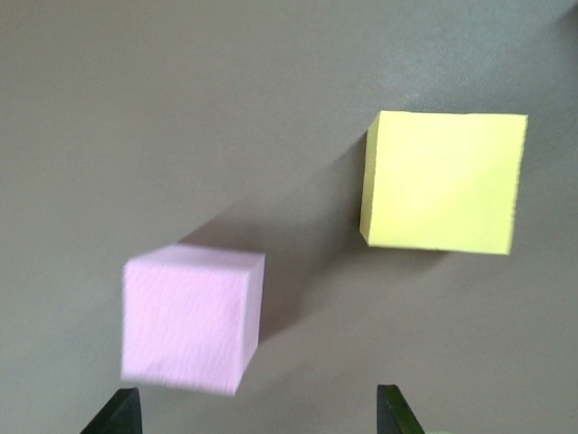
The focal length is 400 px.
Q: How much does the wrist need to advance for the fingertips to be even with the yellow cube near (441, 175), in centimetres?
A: Projected onto the approach axis, the distance from the fingertips to the yellow cube near (441, 175) comes to 2.6 centimetres.
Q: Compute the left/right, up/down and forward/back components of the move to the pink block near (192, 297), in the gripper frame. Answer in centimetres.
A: The TCP reaches the pink block near (192, 297) after a tool-frame translation of 3.3 centimetres to the left, 3.3 centimetres up and 3.0 centimetres forward.
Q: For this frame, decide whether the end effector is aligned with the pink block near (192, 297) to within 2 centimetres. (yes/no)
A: No
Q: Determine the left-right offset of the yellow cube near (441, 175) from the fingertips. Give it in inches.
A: I need to move sideways to line up with the yellow cube near (441, 175), and the move is 3.2 inches to the right.
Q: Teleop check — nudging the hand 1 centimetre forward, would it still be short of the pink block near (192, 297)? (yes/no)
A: Yes
